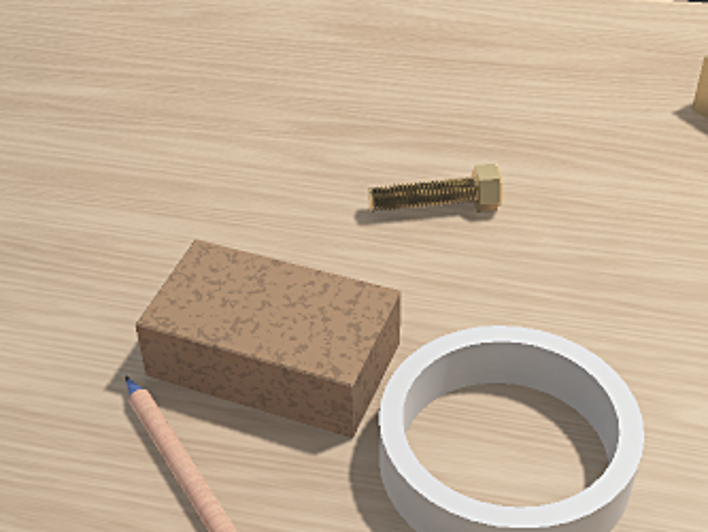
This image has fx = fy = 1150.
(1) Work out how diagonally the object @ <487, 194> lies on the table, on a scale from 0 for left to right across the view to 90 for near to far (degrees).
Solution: 7
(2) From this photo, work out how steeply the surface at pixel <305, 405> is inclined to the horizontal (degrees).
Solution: 90
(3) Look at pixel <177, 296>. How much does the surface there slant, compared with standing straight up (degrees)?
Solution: 90
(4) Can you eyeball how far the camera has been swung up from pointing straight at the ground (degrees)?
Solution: 47
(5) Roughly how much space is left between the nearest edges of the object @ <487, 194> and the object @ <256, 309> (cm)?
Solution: 6.7
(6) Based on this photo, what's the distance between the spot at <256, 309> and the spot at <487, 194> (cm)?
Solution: 13.3
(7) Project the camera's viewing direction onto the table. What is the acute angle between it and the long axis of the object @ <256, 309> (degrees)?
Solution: 68
